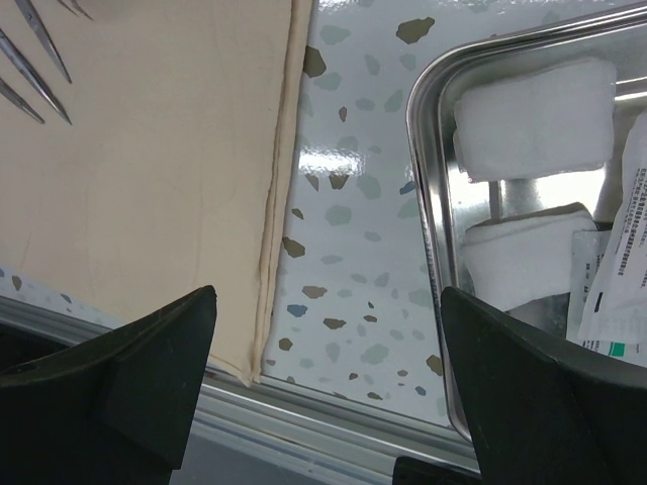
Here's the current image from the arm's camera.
- is pixel (x=582, y=138) nearer to camera compared to pixel (x=175, y=212)
- yep
- Which is the closer of the two, pixel (x=496, y=267) or pixel (x=111, y=201)?
- Pixel (x=496, y=267).
- distance from camera to pixel (x=215, y=93)?
- The depth is 25.7 cm.
- Pixel (x=272, y=448): less than 30 cm from camera?
- nope
- Are the camera and pixel (x=135, y=269) separated by more than 70 cm?
- nope
